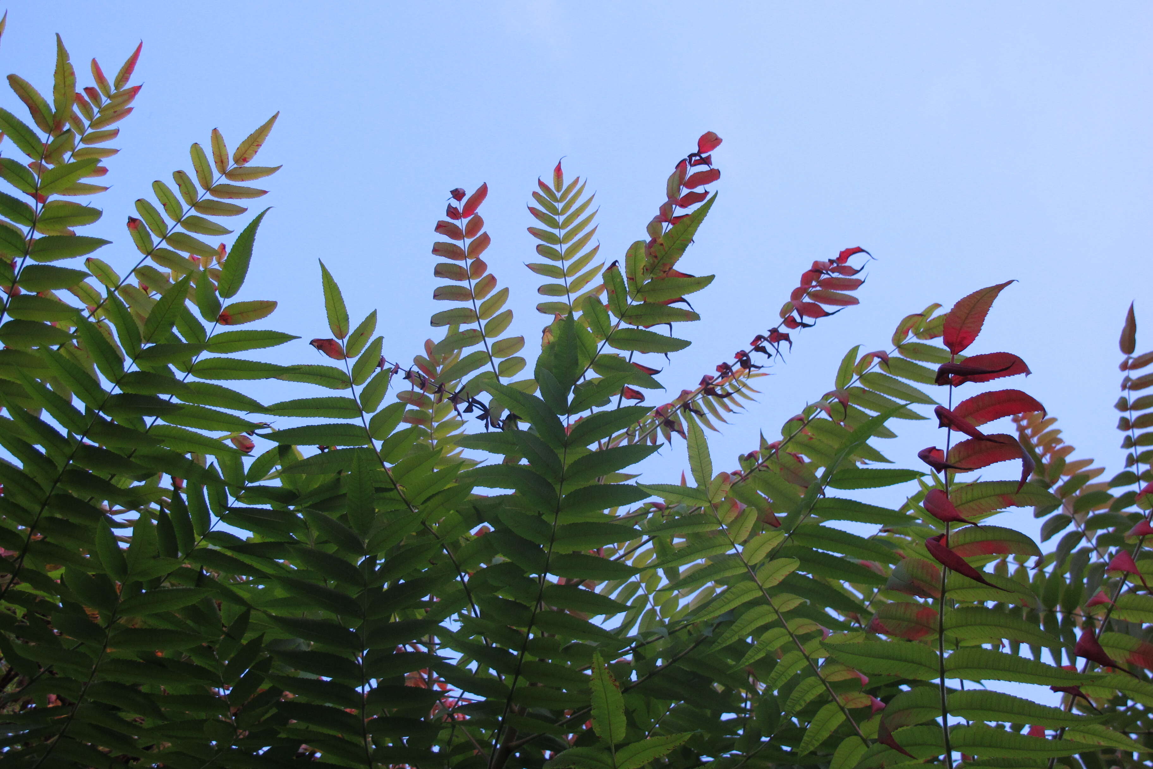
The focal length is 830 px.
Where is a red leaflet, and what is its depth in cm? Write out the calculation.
Position in the image: (995, 406)
Edge pixels: (953, 412), (1039, 402)
Span in pixels = sqrt((1039 - 953)^2 + (412 - 402)^2) = 87 px
True span ≈ 5.6 cm
Depth = focal length * true span / span in pixels = 830 * 5.6 / 87 = 53.4 cm
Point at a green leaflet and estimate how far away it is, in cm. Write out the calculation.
Position in the image: (1010, 709)
Edge pixels: (937, 700), (1098, 721)
Span in pixels = sqrt((1098 - 937)^2 + (721 - 700)^2) = 162 px
True span ≈ 10.2 cm
Depth = focal length * true span / span in pixels = 830 * 10.2 / 162 = 52.3 cm
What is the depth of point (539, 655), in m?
0.608
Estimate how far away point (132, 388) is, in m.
0.645
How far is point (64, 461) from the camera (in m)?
0.638
